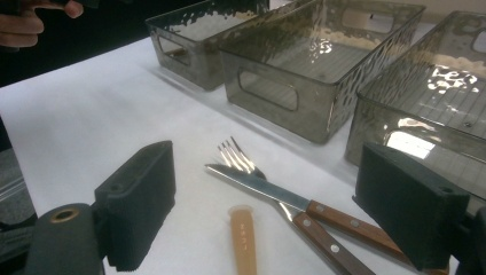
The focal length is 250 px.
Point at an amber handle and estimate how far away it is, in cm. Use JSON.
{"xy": [343, 260], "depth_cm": 17.1}
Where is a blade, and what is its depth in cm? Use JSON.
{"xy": [247, 180], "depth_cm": 23.4}
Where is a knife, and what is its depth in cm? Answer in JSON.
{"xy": [311, 209], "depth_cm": 20.2}
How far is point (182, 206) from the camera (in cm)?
22.7
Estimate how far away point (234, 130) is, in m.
0.301
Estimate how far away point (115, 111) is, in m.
0.351
